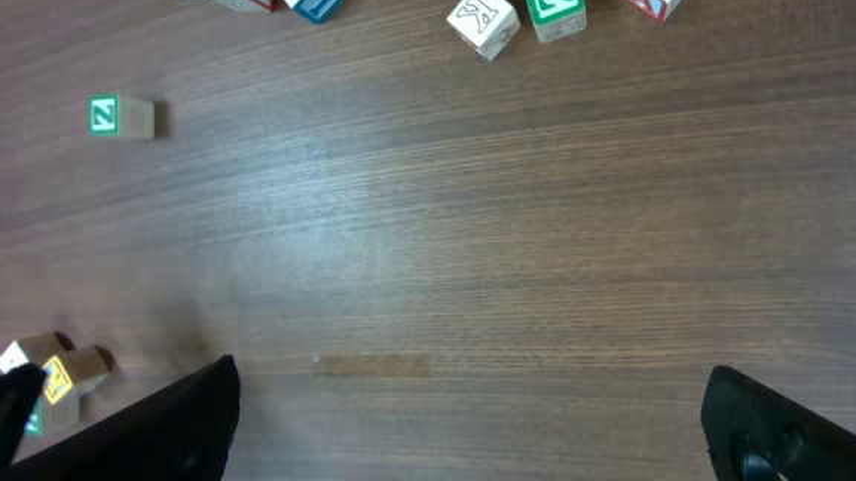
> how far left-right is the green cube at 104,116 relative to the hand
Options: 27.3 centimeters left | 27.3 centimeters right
27.3 centimeters left
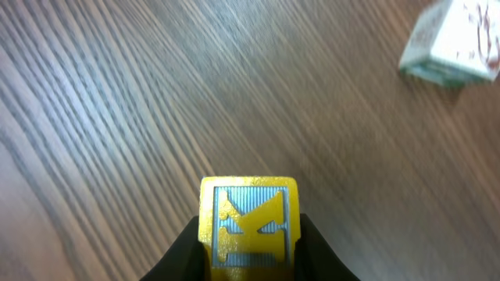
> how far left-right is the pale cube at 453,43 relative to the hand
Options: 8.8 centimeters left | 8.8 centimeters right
8.8 centimeters right
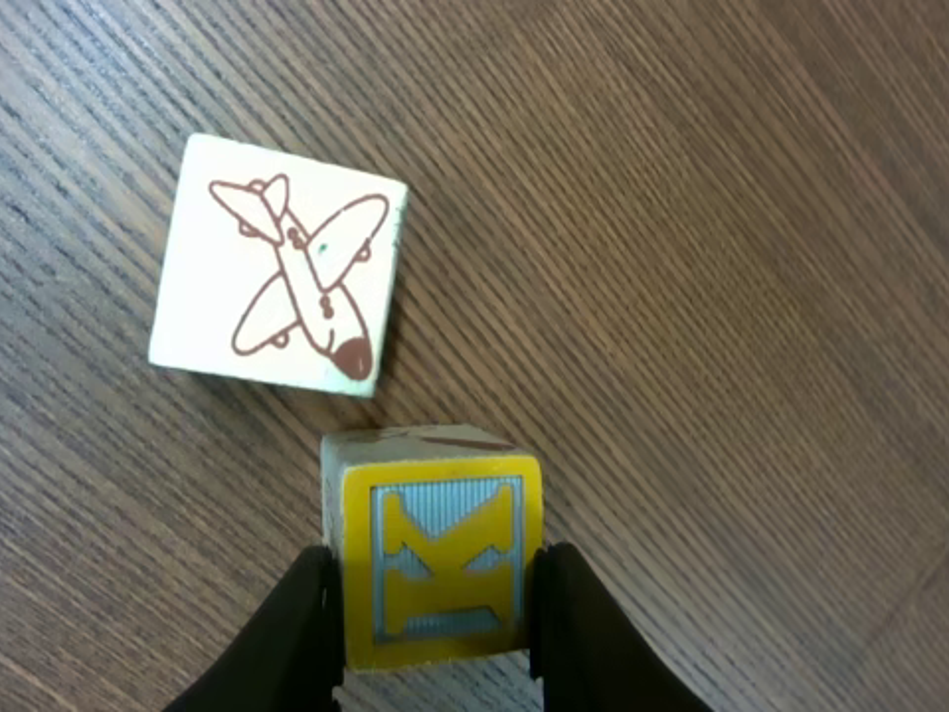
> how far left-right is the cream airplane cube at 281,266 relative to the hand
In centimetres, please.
2.0 centimeters left
